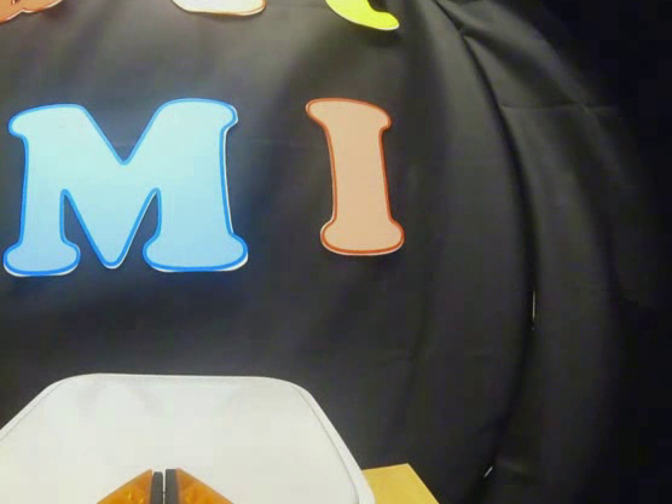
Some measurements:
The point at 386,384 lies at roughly 63.1 centimetres from the camera.
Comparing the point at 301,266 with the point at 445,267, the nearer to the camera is the point at 301,266.
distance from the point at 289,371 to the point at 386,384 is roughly 18.7 centimetres
